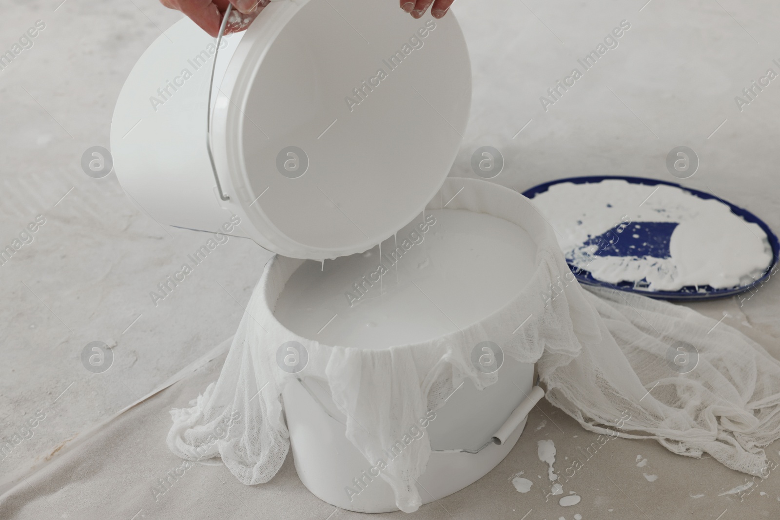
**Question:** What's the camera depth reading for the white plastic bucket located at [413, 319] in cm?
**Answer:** Approximately 99.1 centimetres

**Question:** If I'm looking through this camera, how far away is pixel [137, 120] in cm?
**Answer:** Approximately 94.9 centimetres

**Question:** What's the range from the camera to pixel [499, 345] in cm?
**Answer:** Approximately 91.6 centimetres

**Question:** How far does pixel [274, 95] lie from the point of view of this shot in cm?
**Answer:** Approximately 94.1 centimetres

